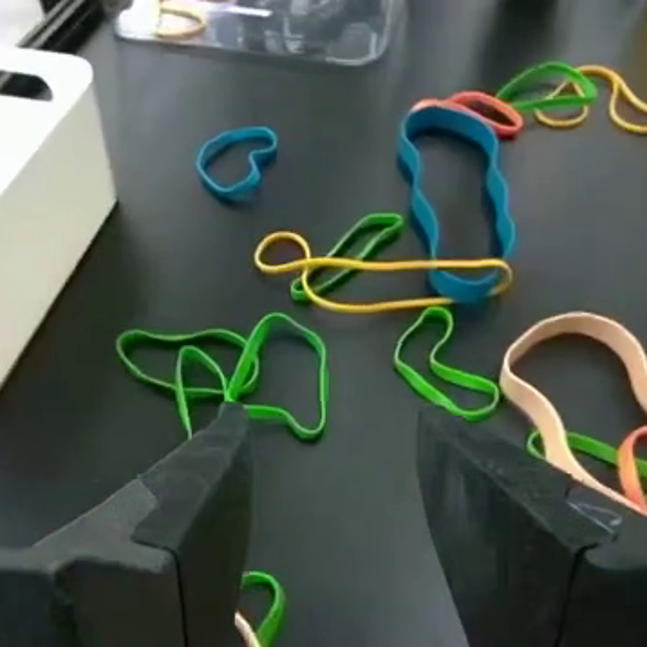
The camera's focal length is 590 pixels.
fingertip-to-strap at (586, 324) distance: 22.6 cm.
